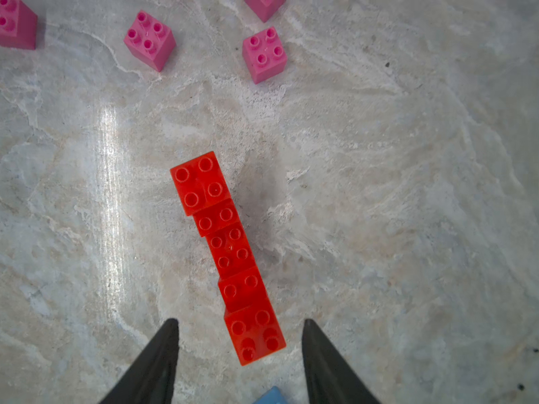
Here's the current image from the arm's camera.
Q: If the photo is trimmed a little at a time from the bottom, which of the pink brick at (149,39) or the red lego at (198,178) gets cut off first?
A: The red lego.
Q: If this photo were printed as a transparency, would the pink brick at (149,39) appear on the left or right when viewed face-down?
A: Right.
